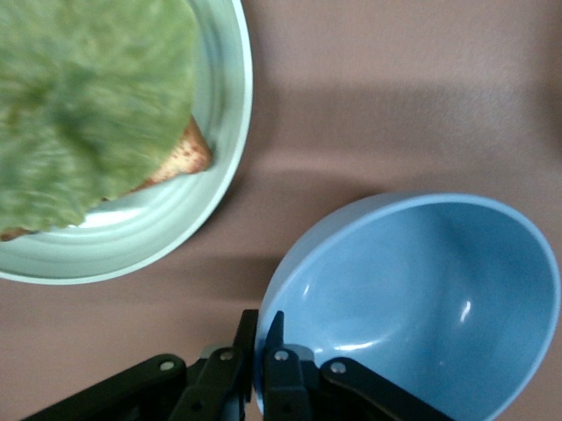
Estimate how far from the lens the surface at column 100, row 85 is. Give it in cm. approximately 14.0 centimetres
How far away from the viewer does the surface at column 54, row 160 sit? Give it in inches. approximately 5.4 inches
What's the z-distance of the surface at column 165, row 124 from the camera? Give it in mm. approximately 145 millimetres
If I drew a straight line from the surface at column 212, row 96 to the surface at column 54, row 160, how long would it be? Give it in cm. approximately 7.2 centimetres
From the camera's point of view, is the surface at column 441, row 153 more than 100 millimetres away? yes
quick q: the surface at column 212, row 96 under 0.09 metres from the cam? no
